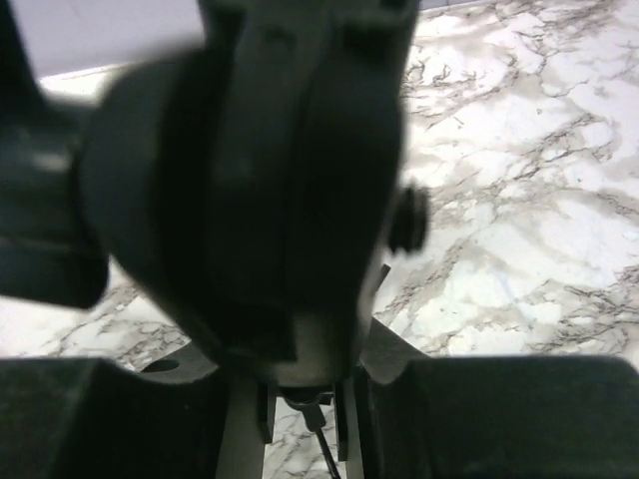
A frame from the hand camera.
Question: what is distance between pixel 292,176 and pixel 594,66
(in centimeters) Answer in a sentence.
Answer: From pixel 292,176 to pixel 594,66 it is 52.4 centimetres.

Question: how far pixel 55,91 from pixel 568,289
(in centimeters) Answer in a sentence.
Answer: The distance separating pixel 55,91 and pixel 568,289 is roughly 51.4 centimetres.

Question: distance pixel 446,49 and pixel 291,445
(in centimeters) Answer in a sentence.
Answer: The estimated distance from pixel 291,445 to pixel 446,49 is 42.0 centimetres.

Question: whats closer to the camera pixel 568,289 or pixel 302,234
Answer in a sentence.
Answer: Of pixel 568,289 and pixel 302,234, the one in front from the camera's view is pixel 302,234.

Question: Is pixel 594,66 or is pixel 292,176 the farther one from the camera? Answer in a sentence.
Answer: Looking at pixel 594,66 and pixel 292,176, the one further back is pixel 594,66.

